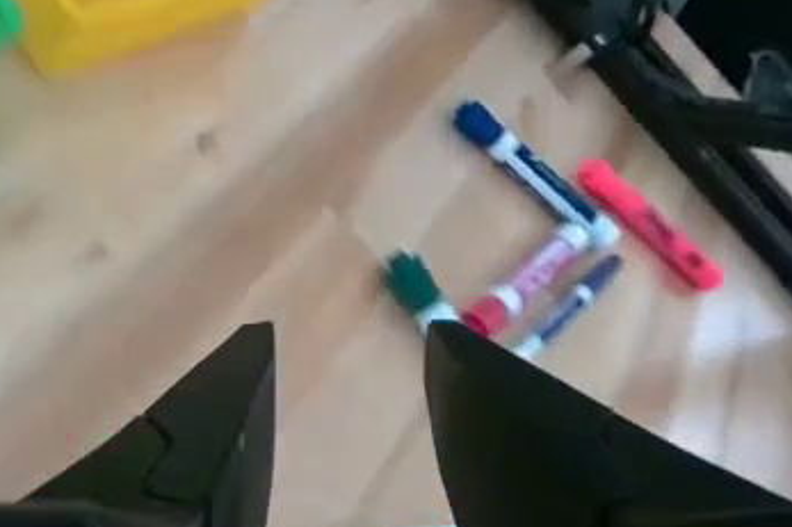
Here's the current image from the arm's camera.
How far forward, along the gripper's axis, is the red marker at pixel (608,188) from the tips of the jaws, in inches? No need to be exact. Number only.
14
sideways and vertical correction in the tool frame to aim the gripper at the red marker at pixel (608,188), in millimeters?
right by 186 / down by 76
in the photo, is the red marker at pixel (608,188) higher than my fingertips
yes
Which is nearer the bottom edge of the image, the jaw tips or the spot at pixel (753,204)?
the jaw tips
